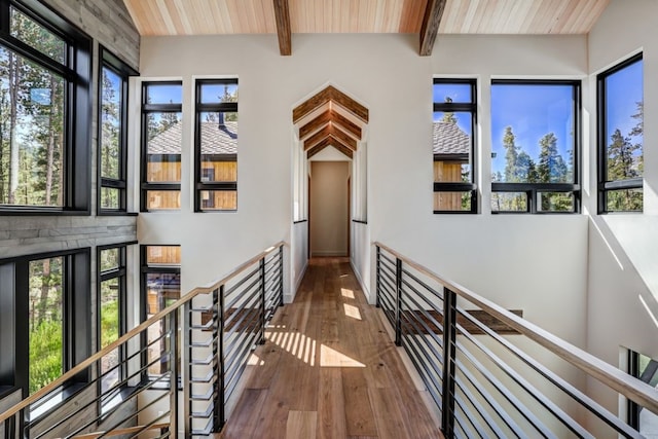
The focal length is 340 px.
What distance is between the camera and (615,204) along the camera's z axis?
14.5 ft

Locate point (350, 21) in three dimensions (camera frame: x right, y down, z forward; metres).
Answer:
(0.29, -2.69, 4.61)

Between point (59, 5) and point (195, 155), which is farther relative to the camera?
point (195, 155)

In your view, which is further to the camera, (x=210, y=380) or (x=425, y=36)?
(x=425, y=36)

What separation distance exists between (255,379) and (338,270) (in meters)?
4.82

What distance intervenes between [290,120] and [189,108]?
1470mm

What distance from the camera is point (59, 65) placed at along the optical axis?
3635 millimetres

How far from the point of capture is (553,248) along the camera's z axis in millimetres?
4785

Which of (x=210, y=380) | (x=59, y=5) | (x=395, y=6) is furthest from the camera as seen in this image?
(x=395, y=6)

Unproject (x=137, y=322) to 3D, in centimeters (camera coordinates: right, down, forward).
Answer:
(-281, 150, 497)

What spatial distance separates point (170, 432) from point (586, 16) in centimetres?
629

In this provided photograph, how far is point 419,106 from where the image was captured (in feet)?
15.7

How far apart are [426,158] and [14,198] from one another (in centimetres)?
463

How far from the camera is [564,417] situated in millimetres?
1131

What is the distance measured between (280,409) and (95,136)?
147 inches

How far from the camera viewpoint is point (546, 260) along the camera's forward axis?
4.79 metres

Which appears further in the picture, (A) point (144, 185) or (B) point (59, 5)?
(A) point (144, 185)

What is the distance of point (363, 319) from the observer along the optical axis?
4.11 meters

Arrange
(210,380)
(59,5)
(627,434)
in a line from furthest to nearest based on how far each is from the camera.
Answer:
(59,5) → (210,380) → (627,434)

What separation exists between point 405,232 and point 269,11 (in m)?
3.49

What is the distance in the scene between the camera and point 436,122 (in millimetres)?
4949

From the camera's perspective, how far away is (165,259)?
5035 mm

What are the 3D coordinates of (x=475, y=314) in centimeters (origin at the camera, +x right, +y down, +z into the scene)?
(202, 130, 468)
